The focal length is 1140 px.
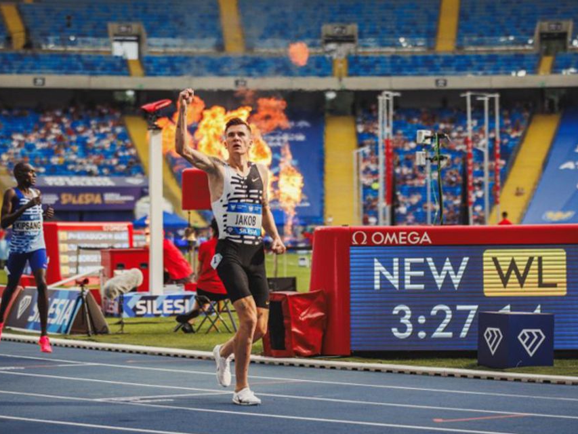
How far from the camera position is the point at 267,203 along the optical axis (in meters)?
9.38

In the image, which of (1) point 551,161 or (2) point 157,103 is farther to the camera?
(1) point 551,161

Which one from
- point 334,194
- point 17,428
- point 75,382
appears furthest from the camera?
point 334,194

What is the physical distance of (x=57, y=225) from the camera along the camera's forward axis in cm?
2926

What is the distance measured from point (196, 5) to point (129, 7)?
146 inches

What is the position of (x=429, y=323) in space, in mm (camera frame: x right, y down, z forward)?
(1568, 1187, 12685)

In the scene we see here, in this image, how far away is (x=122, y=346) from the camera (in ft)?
47.4

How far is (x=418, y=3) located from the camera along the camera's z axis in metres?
62.2

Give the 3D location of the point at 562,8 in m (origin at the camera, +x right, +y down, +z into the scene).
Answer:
(14.54, -11.10, 60.49)

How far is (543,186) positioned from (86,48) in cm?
2482

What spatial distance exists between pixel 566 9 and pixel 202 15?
1948 centimetres

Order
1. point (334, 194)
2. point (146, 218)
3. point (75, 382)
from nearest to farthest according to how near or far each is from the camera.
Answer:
point (75, 382) → point (146, 218) → point (334, 194)

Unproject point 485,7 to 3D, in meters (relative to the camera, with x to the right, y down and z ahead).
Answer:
(10.56, -11.28, 61.21)

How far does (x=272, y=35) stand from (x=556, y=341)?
4985 centimetres

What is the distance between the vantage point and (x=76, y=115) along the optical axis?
2368 inches

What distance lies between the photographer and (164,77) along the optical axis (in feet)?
193

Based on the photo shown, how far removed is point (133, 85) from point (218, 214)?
167 ft

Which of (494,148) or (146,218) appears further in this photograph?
(494,148)

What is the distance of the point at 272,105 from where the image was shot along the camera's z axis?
59398mm

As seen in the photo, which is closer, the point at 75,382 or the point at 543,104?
the point at 75,382

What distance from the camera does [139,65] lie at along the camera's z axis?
60.2 meters

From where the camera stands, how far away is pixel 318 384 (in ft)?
34.3

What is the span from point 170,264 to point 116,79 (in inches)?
1478
